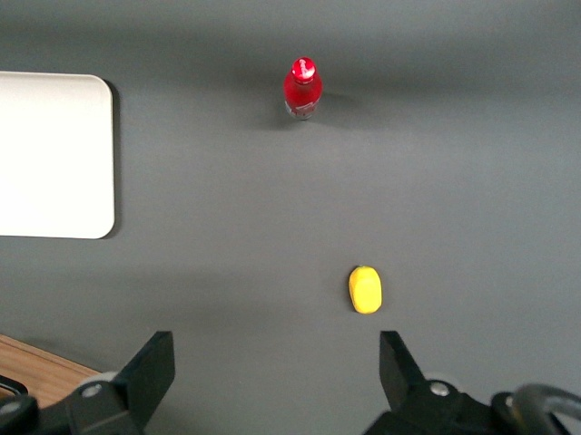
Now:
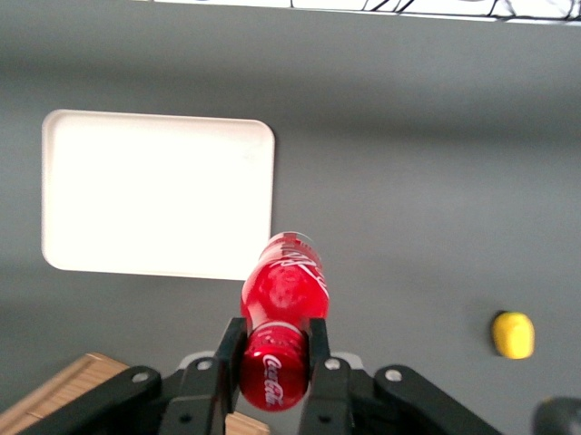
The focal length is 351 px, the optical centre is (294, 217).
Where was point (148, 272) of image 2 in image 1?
out of view
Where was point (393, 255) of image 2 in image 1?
[242, 210]
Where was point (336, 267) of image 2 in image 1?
[184, 225]
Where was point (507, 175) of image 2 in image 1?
[355, 125]
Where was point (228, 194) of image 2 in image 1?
[71, 152]
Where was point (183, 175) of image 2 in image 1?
[24, 134]
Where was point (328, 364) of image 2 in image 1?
on the gripper
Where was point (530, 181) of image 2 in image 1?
[380, 131]
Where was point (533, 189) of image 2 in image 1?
[383, 140]
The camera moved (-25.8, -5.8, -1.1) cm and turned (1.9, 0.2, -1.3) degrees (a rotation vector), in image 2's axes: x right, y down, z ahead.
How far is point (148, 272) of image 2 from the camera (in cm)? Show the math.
In image 1: out of view, so can't triangulate
Depth ≈ 59.5 cm
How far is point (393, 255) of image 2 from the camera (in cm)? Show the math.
In image 1: (242, 210)
Lens distortion: small
Corrected for the turn = (242, 210) rotated by (-1.9, -0.2, 1.3) degrees = (241, 220)
Disparity in x = 241 − 393 = -152 px
Pixels from centre = 241 − 294 = -53 px
Depth = (focal length × move right − pixels from centre × move ahead) / disparity = (351 × (-25.8) − (-53) × (-1.1)) / (-152) = (-9055.8 − 58.3) / (-152) = -9114.1 / (-152) = 60.0 cm
